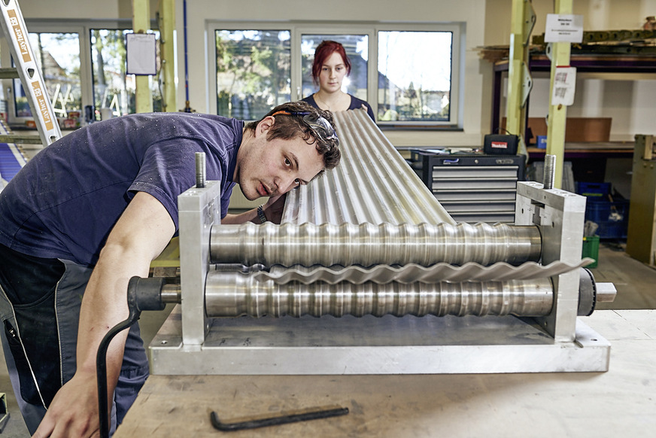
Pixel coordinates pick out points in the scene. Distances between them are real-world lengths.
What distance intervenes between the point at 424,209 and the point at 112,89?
4.58 m

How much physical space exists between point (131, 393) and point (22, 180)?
59 cm

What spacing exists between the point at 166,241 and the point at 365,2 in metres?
4.30

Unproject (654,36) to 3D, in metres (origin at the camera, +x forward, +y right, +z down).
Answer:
(3.88, 2.40, -1.34)

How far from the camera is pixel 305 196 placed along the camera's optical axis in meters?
1.18

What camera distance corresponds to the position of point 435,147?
190 inches

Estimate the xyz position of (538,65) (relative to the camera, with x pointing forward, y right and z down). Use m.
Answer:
(3.89, 1.55, -1.13)

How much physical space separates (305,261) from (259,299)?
8 centimetres

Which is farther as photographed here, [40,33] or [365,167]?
[40,33]

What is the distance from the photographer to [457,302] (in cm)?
72

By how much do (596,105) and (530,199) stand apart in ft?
15.6

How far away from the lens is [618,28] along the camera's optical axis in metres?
4.77

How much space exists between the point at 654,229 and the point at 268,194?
3367 millimetres

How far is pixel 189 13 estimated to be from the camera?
14.9ft

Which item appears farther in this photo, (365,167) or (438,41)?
(438,41)

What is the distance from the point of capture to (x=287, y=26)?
186 inches

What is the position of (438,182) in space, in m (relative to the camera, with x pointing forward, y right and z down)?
(3.07, 0.64, -0.21)

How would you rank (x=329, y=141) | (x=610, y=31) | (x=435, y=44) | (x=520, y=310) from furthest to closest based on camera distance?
1. (x=435, y=44)
2. (x=610, y=31)
3. (x=329, y=141)
4. (x=520, y=310)

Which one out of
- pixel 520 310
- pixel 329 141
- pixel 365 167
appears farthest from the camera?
pixel 365 167

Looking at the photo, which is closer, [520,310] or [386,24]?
[520,310]

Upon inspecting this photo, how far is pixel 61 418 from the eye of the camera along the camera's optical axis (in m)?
0.70

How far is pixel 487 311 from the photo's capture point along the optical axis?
733 millimetres

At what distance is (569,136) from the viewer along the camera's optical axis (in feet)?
16.1
